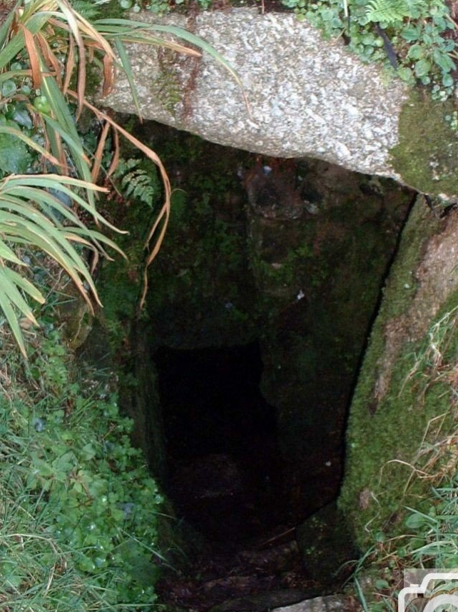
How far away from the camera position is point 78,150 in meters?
1.78

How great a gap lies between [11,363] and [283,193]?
2150mm

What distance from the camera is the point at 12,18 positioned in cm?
175

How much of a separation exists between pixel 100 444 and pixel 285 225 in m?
1.90

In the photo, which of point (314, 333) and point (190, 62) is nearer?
point (190, 62)

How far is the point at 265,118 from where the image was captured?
6.88 feet

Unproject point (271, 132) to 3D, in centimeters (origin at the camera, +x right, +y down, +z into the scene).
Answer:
(14, -59, 212)

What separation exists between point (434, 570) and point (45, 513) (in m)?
1.18

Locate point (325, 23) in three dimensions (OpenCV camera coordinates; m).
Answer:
(0.30, -0.87, 1.94)

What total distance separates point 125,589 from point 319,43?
6.22 ft

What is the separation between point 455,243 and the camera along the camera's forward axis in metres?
2.11

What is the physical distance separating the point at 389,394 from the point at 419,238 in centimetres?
60

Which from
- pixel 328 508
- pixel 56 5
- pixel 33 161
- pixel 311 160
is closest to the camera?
pixel 56 5

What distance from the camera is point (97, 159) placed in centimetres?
200

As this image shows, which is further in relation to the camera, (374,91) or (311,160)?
(311,160)

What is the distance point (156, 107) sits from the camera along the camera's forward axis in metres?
2.13

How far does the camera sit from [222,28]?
6.52 ft

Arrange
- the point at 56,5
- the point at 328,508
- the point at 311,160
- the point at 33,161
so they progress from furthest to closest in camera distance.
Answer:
the point at 311,160
the point at 328,508
the point at 33,161
the point at 56,5

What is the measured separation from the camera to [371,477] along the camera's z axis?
231 cm

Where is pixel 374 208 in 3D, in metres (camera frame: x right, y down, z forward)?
(0.83, -0.56, 3.58)

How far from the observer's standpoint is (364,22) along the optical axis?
6.21 feet

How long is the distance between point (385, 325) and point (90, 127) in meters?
1.37
